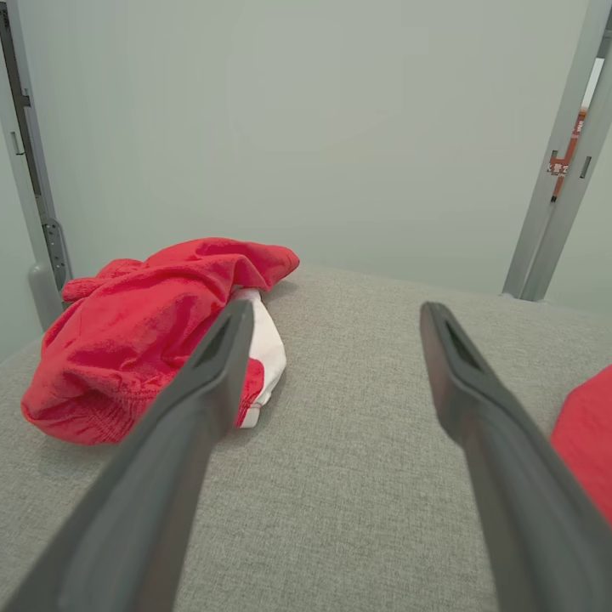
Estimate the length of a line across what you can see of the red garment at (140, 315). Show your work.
Physical span ≈ 18.2 cm
Edge pixels: (32, 422), (219, 238)
Span in pixels = √((219 - 32)² + (422 - 238)²) = 262 px
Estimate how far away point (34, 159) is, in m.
0.859
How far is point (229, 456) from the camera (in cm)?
25.1
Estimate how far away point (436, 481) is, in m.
0.244
